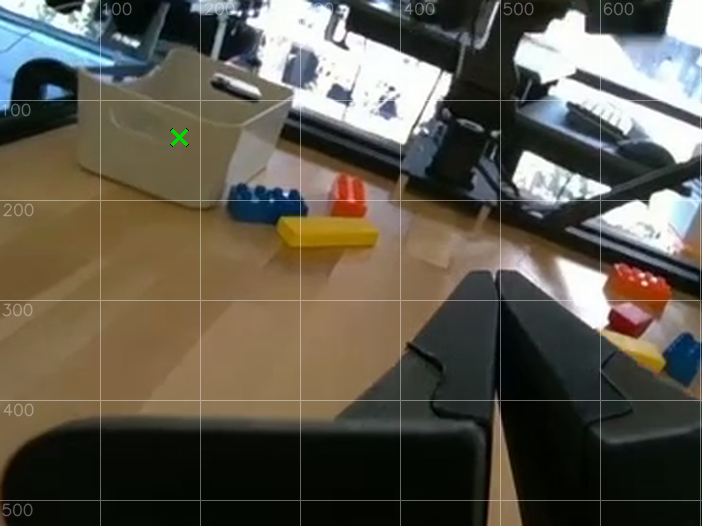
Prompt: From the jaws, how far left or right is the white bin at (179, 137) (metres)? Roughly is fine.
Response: left: 0.21m

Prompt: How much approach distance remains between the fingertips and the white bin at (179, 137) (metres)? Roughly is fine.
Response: 0.37m

